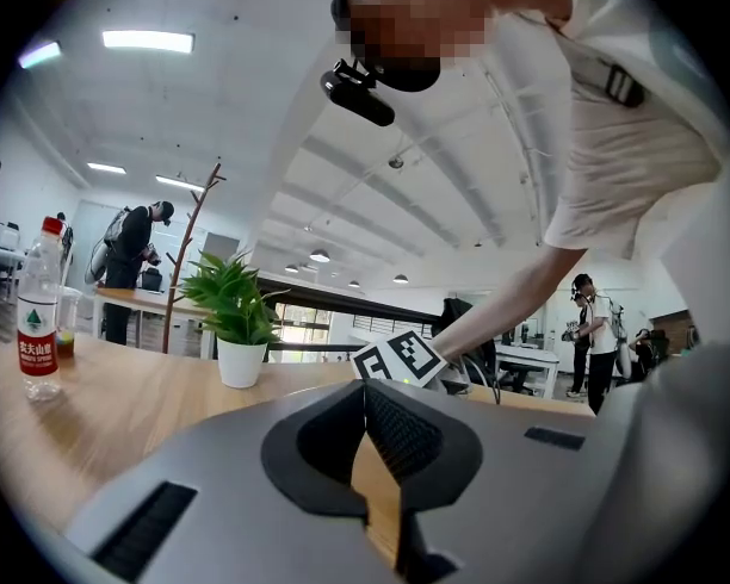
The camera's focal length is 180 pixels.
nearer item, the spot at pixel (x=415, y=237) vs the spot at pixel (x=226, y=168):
the spot at pixel (x=226, y=168)
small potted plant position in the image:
(x=234, y=314)
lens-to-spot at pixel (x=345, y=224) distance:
5.30m
